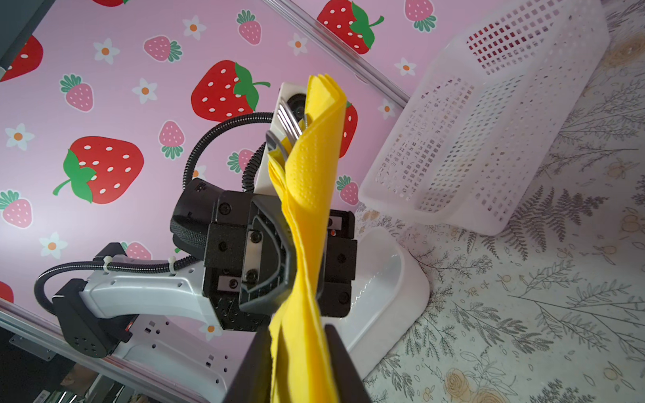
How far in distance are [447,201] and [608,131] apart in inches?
7.70

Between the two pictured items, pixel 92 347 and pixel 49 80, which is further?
pixel 49 80

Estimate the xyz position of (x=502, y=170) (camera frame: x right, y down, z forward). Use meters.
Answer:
(0.201, -0.034, 0.323)

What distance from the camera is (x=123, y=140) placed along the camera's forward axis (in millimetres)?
647

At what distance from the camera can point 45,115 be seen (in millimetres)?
594

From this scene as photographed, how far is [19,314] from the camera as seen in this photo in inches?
22.89

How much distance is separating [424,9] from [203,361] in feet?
2.528

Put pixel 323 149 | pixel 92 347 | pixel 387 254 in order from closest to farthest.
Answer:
1. pixel 323 149
2. pixel 92 347
3. pixel 387 254

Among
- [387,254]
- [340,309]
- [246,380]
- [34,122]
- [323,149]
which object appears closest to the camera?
[246,380]

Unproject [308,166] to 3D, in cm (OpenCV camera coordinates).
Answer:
(-0.6, -1.3, 10.1)

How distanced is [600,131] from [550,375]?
250 millimetres

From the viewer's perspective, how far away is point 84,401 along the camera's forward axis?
0.707 m

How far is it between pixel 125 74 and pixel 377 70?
714 millimetres

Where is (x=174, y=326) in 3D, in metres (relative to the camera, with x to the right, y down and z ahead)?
(-0.235, 0.184, 0.407)

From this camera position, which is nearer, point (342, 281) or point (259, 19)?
point (342, 281)

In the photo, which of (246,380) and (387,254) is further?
(387,254)

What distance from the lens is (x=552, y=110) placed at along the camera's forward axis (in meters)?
0.340

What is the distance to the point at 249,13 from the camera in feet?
2.408

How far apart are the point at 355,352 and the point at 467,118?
17.51 inches

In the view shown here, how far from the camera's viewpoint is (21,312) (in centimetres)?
58.5

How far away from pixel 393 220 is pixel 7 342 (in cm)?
101.8

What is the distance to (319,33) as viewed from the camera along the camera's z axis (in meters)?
0.775

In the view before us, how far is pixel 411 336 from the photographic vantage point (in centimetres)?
39.8
